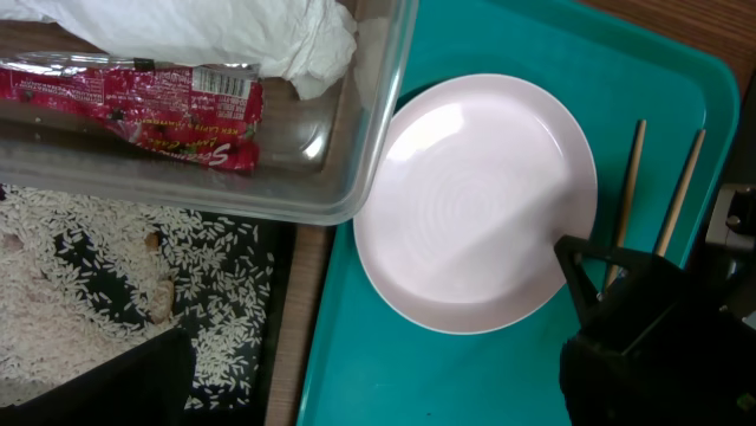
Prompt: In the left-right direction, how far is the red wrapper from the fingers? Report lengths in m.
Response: 0.116 left

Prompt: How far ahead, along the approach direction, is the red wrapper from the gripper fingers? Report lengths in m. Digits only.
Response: 0.159

